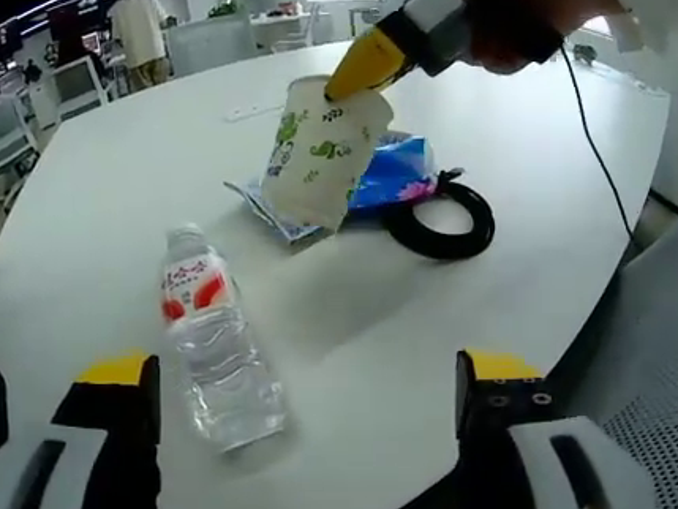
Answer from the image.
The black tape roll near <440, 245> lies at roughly 260 millimeters from the camera.
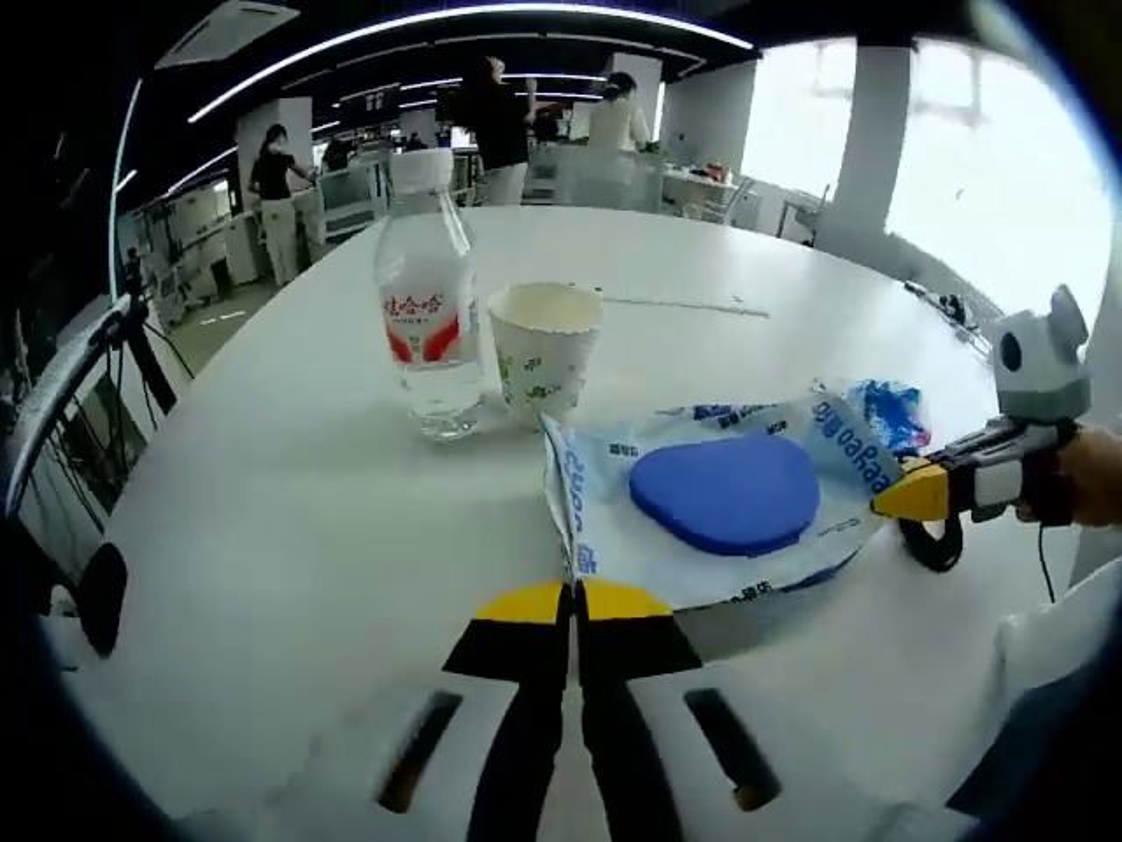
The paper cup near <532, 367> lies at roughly 212 millimeters from the camera.
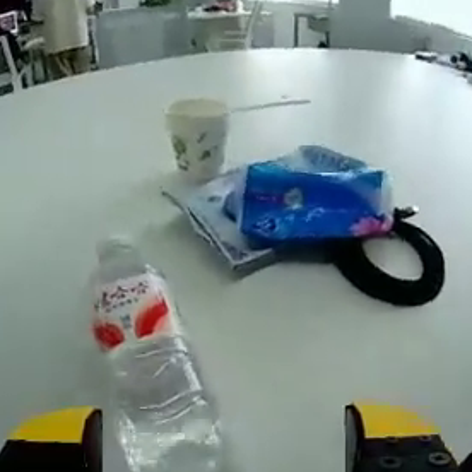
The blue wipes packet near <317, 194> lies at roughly 317 millimeters from the camera.
